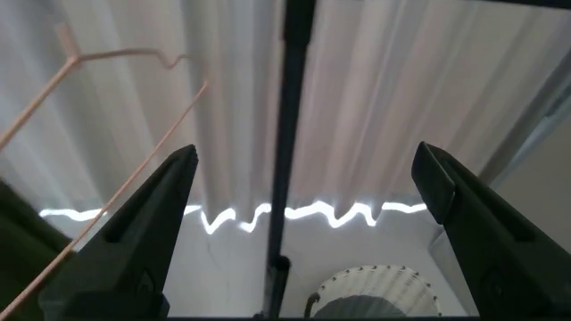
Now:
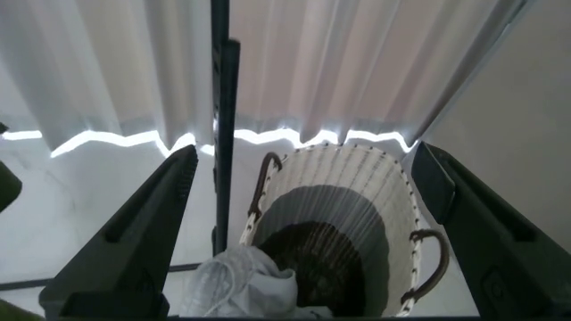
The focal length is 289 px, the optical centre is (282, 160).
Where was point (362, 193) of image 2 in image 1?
[396, 304]
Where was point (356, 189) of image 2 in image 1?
[390, 299]
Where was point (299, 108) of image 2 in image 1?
[333, 188]
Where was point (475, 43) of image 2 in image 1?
[511, 133]
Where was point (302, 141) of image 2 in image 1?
[337, 216]
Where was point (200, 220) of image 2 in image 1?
[240, 302]
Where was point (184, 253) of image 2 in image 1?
out of view
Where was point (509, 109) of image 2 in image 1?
[551, 209]
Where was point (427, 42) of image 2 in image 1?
[461, 133]
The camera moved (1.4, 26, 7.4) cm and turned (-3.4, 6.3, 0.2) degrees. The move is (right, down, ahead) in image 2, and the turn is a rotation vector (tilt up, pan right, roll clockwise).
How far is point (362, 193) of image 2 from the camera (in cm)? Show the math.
Same point in image 1: (396, 304)
Lens distortion: small
Corrected for the turn = (396, 304) rotated by (3.4, -6.3, -0.2) degrees = (359, 278)
Disparity in y = 278 - 193 = 85 px
Pixels from centre = 278 - 160 = 118 px
Depth = (focal length × move down - pixels from centre × move ahead) / disparity = (289 × 26 - 118 × 7.4) / 85 = (7514 - 873.2) / 85 = 6640.8 / 85 = 78.1 cm
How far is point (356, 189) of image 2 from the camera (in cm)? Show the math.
Same point in image 1: (390, 299)
Lens distortion: small
Corrected for the turn = (390, 299) rotated by (3.4, -6.3, -0.2) degrees = (353, 274)
Disparity in y = 274 - 189 = 85 px
Pixels from centre = 274 - 160 = 114 px
Depth = (focal length × move down - pixels from centre × move ahead) / disparity = (289 × 26 - 114 × 7.4) / 85 = (7514 - 843.6) / 85 = 6670.4 / 85 = 78.5 cm
